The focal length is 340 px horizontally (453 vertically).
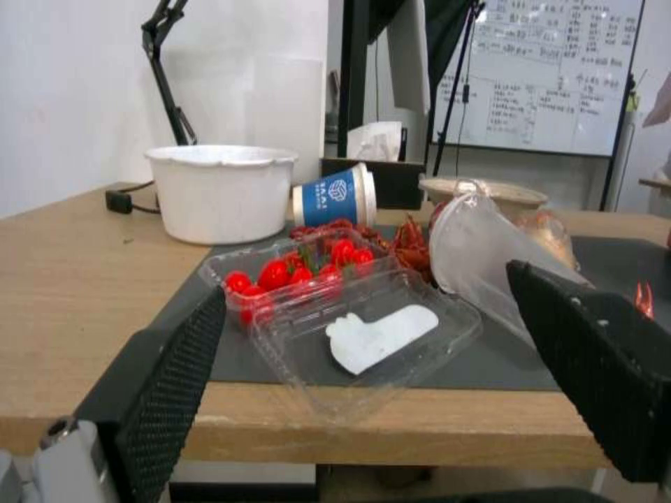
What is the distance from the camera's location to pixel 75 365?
23.6 cm

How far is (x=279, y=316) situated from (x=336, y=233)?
0.173 metres

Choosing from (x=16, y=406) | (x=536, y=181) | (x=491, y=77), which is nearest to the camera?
(x=16, y=406)

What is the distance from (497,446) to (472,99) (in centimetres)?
266.4

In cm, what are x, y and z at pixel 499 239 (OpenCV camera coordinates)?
(14.7, -1.4, 30.8)

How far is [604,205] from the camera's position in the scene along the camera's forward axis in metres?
2.881

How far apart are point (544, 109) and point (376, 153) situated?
8.065 feet

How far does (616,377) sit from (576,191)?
3659 millimetres

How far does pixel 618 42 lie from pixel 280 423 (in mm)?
3415

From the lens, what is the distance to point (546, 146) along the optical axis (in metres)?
2.650

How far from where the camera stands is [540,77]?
2.517 meters

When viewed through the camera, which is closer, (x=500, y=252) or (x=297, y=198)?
(x=500, y=252)

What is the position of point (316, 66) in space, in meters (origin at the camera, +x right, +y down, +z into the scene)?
(-0.044, -0.304, 0.712)

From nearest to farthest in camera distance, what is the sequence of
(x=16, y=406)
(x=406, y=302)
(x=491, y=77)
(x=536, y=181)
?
(x=16, y=406) < (x=406, y=302) < (x=491, y=77) < (x=536, y=181)

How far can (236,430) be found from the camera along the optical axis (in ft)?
0.669

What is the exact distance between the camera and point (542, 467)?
0.704 ft

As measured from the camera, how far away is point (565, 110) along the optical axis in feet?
8.485

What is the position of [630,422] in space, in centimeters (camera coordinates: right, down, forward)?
(6.2, 2.6, 7.1)

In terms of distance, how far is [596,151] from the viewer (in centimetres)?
269.6

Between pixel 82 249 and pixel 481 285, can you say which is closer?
pixel 481 285

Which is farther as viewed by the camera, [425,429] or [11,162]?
[11,162]

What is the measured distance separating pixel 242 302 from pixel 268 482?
897 mm

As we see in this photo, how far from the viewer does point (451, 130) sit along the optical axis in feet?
8.383
